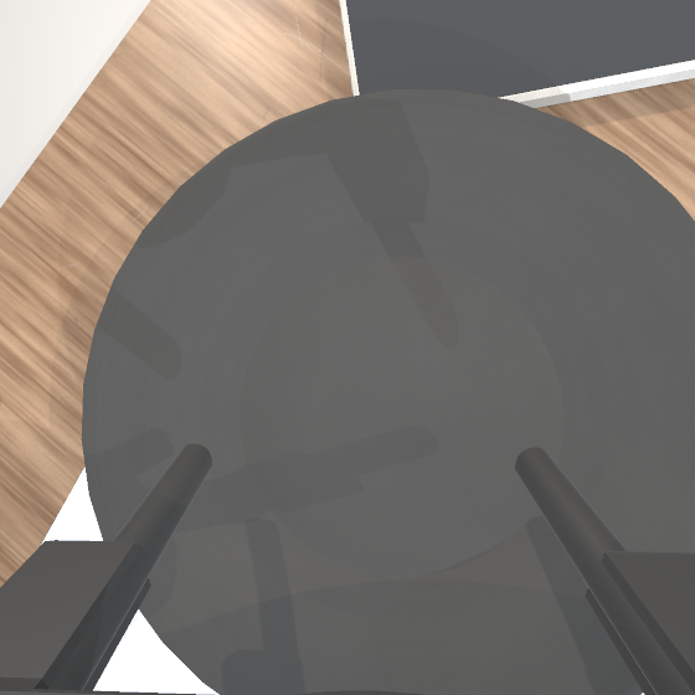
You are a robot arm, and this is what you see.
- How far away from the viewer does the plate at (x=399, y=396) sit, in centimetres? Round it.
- It's about 12 cm away.
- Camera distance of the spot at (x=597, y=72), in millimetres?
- About 109 mm from the camera.
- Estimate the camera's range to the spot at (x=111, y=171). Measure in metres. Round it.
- Its depth is about 0.13 m.
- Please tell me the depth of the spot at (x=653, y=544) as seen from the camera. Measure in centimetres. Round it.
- Approximately 10 cm.
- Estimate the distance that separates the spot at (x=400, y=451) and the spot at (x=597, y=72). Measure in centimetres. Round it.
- About 15 cm apart.
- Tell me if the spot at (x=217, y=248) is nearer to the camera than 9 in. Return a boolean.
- true
